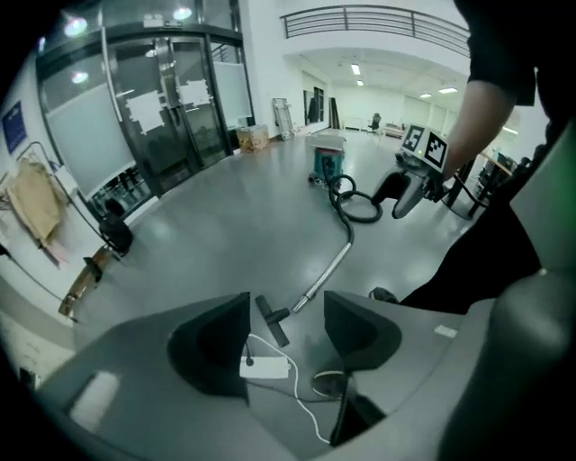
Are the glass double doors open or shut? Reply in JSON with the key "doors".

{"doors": "shut"}

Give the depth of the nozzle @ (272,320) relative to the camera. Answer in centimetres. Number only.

55.4

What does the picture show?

A fisheye view from a gripper shows a large indoor space with a vacuum cleaner, its hose and floor head on a grey floor, a power strip in front, and a person on the right holding a device with black-and-white markers.

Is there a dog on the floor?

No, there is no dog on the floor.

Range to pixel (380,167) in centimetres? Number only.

193.7

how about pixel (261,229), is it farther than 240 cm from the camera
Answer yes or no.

no

